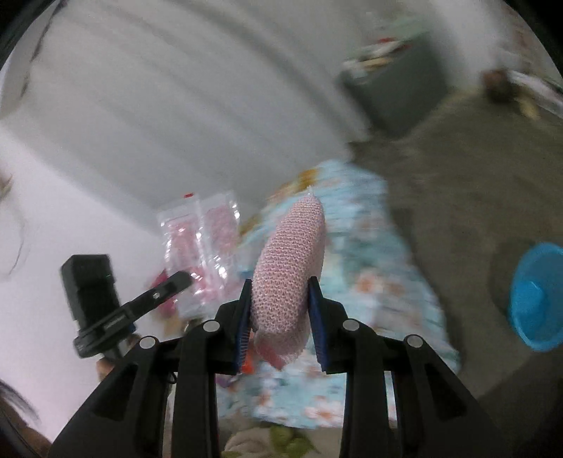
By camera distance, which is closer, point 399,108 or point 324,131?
point 399,108

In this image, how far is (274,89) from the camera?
3.114 feet

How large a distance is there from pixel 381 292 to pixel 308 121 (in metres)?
1.071

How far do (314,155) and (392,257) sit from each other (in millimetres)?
1052

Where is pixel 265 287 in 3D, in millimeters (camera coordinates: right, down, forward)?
(-7, 29, 112)

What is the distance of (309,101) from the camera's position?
1014mm

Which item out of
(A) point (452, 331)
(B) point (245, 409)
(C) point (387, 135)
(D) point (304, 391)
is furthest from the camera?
(C) point (387, 135)

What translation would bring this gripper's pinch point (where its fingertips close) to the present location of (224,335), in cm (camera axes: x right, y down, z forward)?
(-2.3, 0.4, -5.1)

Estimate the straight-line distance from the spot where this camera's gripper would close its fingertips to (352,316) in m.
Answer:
0.241

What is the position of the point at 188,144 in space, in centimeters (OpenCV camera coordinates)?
(-51.1, -49.7, 108.6)

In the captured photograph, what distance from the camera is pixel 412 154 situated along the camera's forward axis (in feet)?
2.992

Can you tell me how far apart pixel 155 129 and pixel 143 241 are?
714 millimetres

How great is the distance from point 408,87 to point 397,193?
1.921 ft

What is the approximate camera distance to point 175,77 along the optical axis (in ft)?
2.630

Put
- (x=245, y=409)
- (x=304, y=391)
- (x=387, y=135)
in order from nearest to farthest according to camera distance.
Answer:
(x=304, y=391) < (x=245, y=409) < (x=387, y=135)

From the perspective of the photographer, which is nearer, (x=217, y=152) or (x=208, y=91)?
(x=208, y=91)

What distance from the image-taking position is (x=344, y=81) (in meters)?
0.933

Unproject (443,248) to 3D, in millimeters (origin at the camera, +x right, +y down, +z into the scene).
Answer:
(612, 57, 638)

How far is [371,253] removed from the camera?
348 millimetres

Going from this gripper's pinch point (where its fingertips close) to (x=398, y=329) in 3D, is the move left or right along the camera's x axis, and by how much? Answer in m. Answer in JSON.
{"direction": "right", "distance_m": 0.168}

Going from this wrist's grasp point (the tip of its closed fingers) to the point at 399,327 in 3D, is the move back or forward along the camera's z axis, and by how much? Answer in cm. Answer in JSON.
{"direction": "forward", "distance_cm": 12.4}

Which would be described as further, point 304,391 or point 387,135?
point 387,135

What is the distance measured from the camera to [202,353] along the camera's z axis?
2.53 inches

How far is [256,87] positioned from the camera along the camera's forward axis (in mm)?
928

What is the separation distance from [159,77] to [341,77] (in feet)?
3.274

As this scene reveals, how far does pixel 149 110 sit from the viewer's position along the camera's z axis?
88.4cm

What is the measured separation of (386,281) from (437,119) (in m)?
1.138
